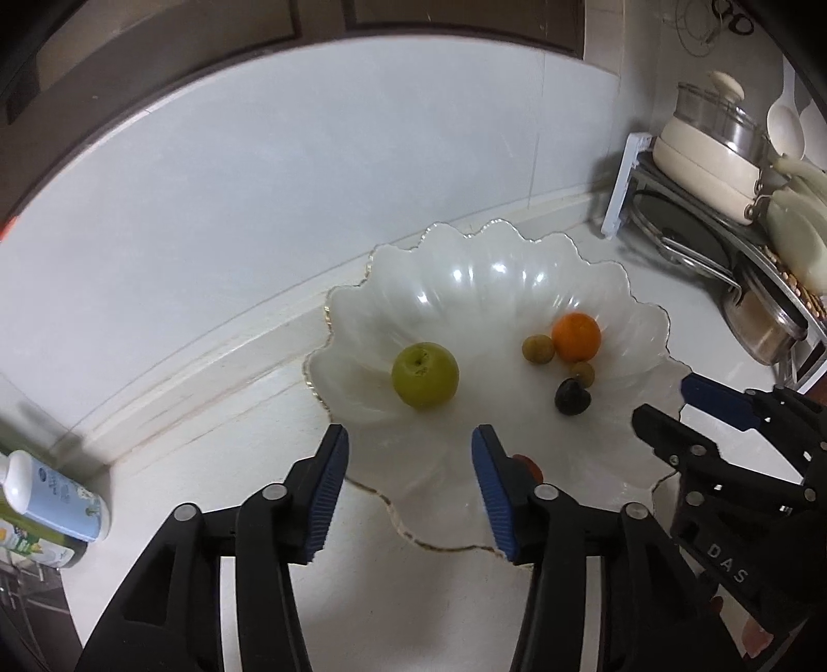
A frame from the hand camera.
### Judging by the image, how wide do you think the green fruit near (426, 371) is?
4.7 cm

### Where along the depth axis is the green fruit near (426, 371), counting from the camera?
21.2 cm

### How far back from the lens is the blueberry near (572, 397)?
21.5 cm

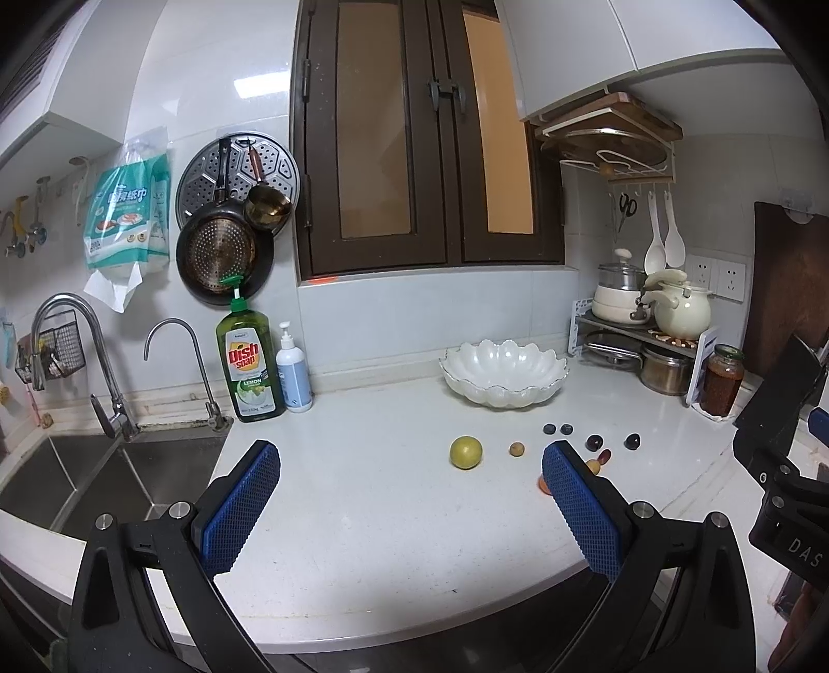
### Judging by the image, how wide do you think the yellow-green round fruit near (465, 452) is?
4.7 cm

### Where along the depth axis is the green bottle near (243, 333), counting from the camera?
54.3 cm

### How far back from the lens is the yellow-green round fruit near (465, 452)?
43.7 cm

